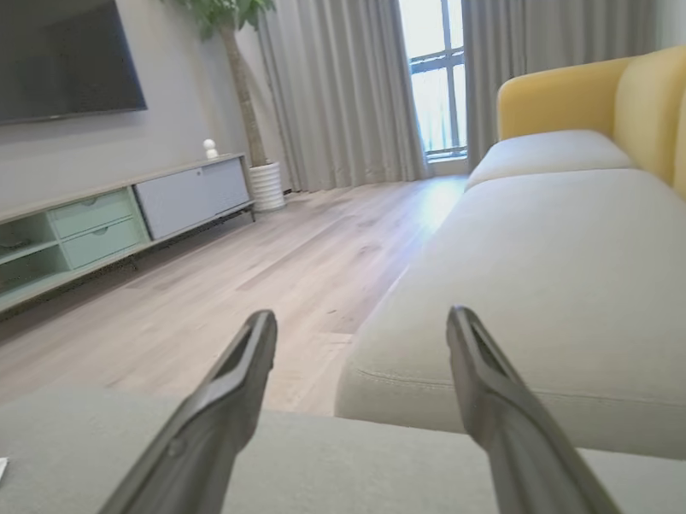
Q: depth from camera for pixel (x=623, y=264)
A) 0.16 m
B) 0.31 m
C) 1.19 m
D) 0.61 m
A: D
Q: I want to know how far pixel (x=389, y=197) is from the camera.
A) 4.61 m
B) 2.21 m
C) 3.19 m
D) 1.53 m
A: C
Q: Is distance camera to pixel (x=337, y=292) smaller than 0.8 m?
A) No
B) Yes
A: A
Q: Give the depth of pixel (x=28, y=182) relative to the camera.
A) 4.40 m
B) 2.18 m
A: B
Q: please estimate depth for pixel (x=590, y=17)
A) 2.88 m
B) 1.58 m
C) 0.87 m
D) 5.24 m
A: A
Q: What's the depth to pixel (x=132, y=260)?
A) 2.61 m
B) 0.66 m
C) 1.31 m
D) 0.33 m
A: A
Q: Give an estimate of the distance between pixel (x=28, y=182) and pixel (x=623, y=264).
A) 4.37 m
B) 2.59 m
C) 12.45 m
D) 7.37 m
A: B
